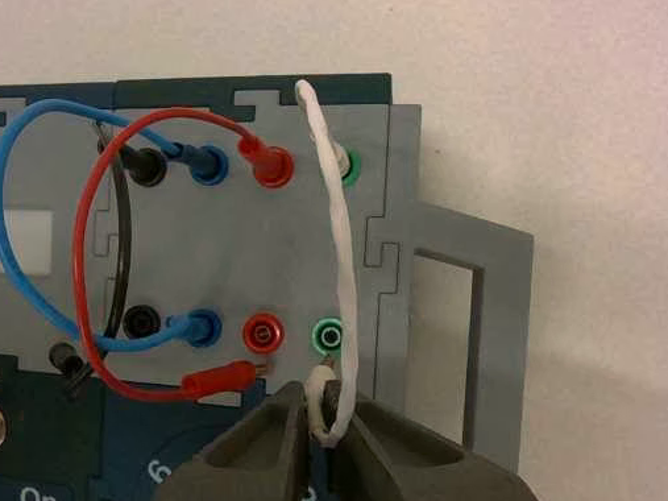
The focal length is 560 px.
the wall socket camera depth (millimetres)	No wall socket in this image.
can see the empty red socket	1.
